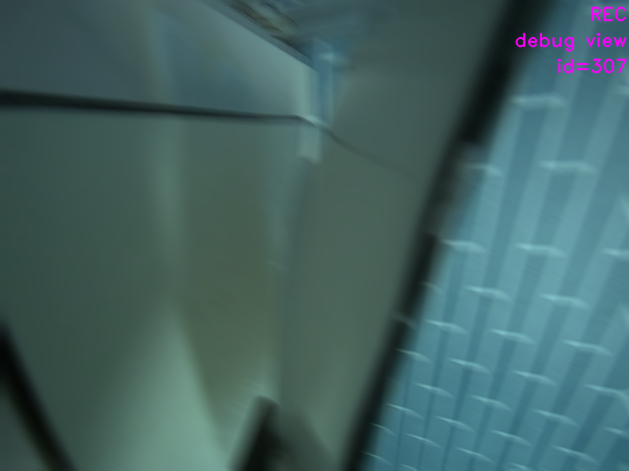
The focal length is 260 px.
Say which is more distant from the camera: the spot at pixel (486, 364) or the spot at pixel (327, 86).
The spot at pixel (486, 364) is more distant.
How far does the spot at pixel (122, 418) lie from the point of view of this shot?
9.3cm from the camera.
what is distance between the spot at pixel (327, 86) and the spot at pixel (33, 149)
My estimate is 33.5cm.
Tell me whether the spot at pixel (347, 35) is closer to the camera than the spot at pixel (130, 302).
No.
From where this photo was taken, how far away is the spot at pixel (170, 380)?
I'd estimate 11.8cm.
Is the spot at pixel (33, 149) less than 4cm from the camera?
No.
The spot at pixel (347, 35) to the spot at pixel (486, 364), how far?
The distance is about 47.0cm.
